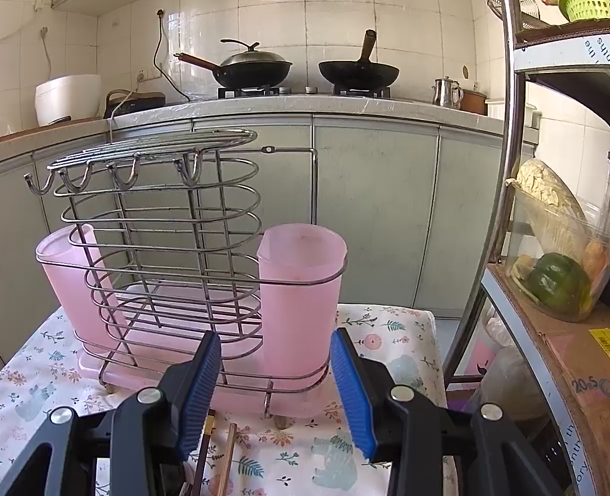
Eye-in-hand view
farther object (the spot at pixel column 261, row 47 | the spot at pixel column 249, row 390) - The spot at pixel column 261, row 47
the spot at pixel column 300, row 6 depth from viewpoint - 1141 mm
camera-nearest of the spot at pixel column 306, row 447 and the spot at pixel column 503, row 78 - The spot at pixel column 306, row 447
the spot at pixel column 528, row 182 depth value - 389 mm
the spot at pixel column 49, row 204 camera distance - 697 mm
